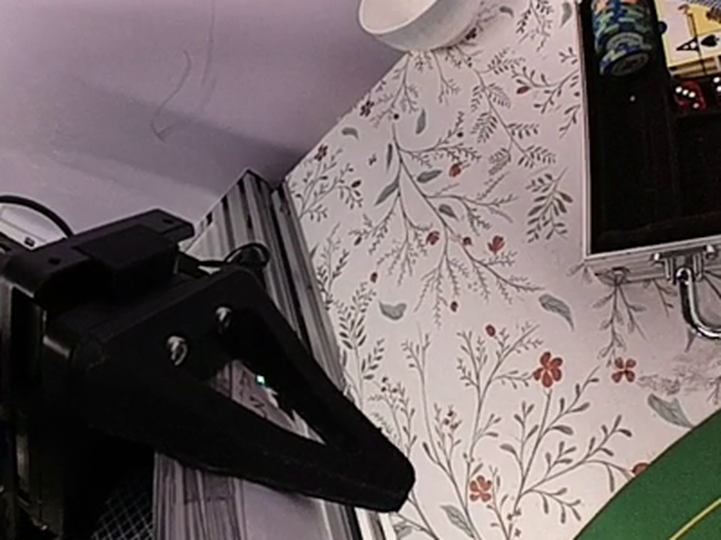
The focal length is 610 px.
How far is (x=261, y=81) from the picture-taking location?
0.615 metres

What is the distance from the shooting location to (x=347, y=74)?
24.90 inches

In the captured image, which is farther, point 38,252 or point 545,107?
point 545,107

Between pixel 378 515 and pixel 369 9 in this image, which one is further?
pixel 369 9

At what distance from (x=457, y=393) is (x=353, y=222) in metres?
0.196

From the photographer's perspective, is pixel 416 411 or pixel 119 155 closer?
pixel 416 411

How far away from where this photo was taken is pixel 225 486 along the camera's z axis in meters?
0.125

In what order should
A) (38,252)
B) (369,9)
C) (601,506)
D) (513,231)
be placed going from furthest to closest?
1. (369,9)
2. (513,231)
3. (601,506)
4. (38,252)

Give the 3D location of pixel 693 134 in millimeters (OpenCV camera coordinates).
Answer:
(190, -78, 311)

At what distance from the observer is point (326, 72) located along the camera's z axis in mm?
625

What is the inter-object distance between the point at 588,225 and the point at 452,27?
0.814 ft

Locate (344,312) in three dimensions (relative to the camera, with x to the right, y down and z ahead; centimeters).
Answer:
(-1.2, 3.3, 47.3)

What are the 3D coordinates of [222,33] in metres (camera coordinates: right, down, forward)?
(-0.133, -0.236, 0.568)

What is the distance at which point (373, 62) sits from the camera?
0.629m

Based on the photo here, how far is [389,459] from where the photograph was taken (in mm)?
142

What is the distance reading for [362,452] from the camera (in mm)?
141

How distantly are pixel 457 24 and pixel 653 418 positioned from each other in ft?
1.141

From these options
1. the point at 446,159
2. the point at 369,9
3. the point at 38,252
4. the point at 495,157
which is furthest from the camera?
the point at 369,9

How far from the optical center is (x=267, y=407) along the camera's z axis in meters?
0.157

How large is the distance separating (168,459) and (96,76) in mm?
546

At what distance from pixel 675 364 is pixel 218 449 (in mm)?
248

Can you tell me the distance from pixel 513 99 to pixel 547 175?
0.083 metres

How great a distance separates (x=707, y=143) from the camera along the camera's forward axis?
0.303 meters
